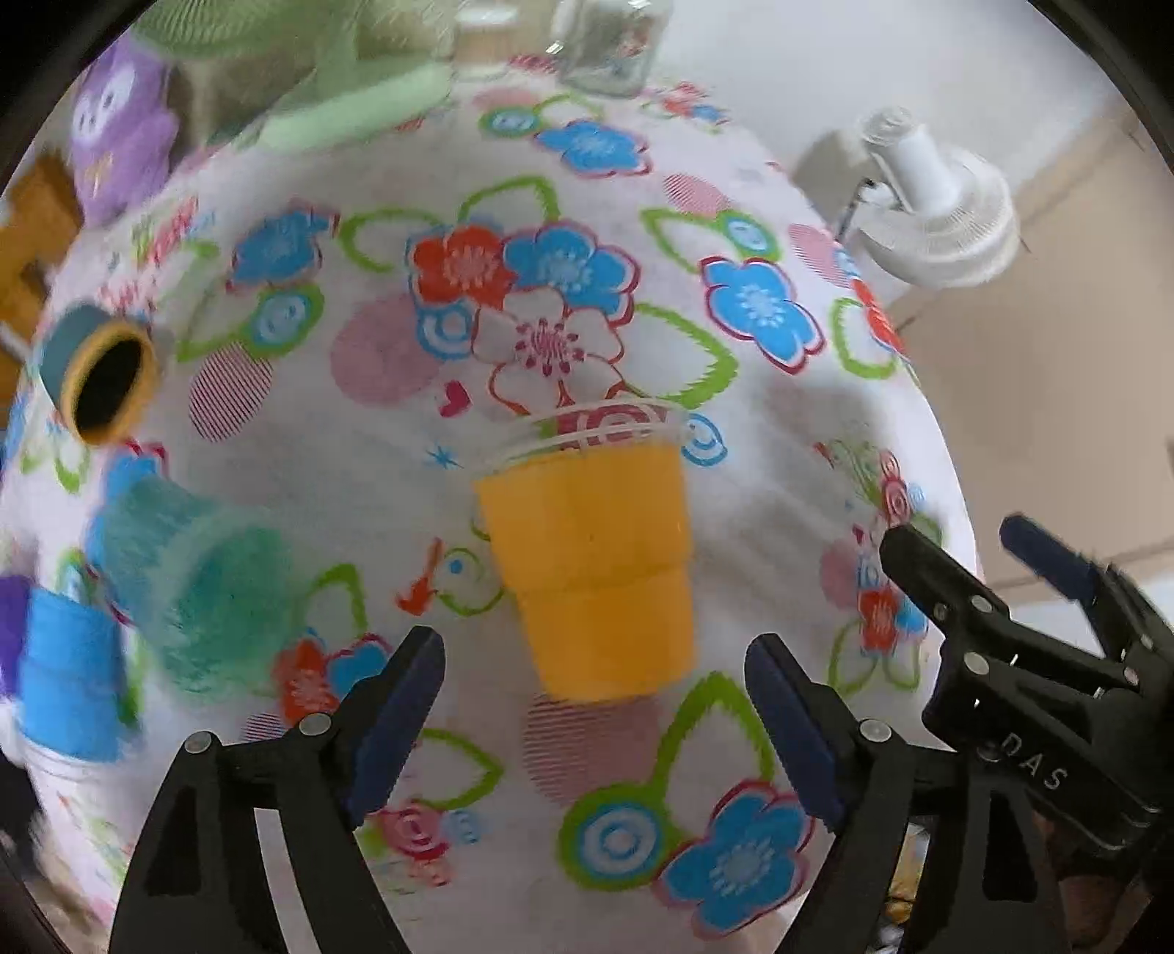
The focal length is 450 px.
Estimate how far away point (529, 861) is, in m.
0.143
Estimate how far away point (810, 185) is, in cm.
57.8
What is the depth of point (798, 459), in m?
0.208
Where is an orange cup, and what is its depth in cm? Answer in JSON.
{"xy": [585, 508], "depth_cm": 11.4}
